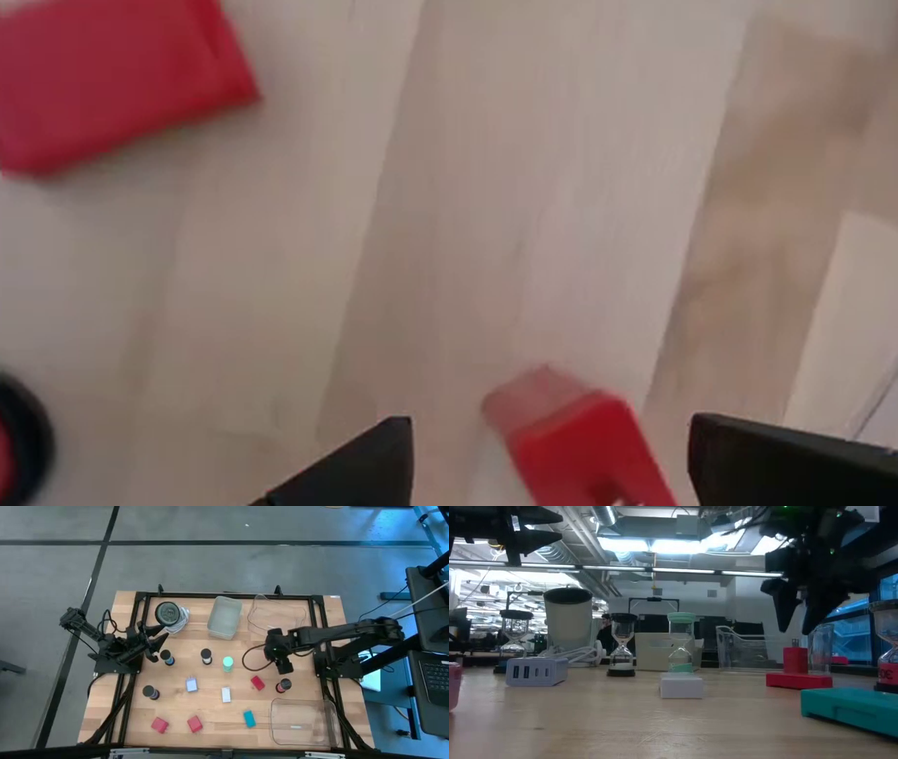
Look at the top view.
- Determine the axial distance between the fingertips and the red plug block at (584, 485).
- 18 mm.
